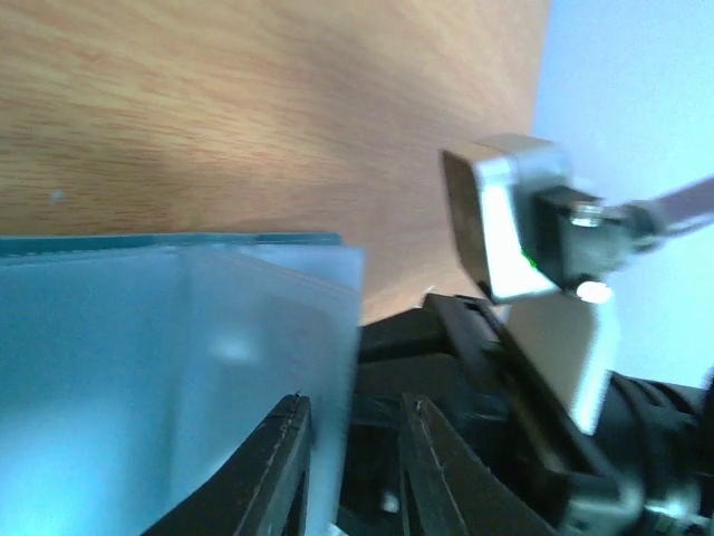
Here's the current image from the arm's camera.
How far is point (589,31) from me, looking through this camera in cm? 60.0
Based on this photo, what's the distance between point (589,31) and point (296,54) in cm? 61.4
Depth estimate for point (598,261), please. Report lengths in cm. 10.1
